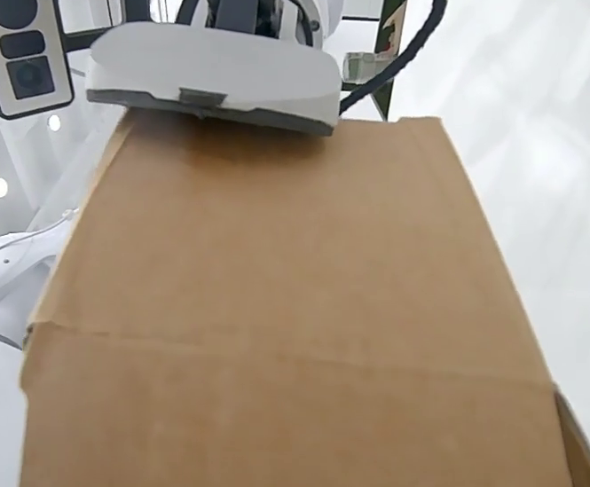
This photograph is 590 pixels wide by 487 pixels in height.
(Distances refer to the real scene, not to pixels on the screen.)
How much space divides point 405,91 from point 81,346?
0.589 m

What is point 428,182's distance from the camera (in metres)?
0.094

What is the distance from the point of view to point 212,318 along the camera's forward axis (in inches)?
2.61

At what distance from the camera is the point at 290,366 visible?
2.48 inches

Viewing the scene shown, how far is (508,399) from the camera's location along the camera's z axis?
6.3cm

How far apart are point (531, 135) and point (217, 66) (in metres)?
0.297

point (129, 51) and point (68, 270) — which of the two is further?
point (129, 51)

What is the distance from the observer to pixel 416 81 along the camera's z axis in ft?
1.753

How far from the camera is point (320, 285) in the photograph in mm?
72

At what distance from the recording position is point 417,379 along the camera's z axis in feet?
0.209

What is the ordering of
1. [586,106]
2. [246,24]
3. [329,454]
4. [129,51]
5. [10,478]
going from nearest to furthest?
[329,454] < [129,51] < [246,24] < [586,106] < [10,478]

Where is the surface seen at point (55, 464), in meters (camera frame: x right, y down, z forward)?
(-0.032, 0.029, 0.055)

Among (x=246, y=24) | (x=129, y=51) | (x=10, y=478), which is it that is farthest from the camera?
(x=10, y=478)

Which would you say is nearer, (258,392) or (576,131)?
(258,392)

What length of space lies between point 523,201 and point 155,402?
0.339m

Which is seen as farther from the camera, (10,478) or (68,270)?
(10,478)

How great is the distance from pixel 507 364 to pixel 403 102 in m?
0.574

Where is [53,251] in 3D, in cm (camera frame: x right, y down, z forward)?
(-27.8, 0.8, 47.8)

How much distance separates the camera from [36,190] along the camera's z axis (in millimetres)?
4519

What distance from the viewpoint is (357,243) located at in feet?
0.254

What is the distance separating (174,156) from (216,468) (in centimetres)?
6.1

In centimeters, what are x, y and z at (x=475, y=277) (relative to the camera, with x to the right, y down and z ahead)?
(3.2, 0.6, 7.5)

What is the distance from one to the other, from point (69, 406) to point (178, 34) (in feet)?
0.295
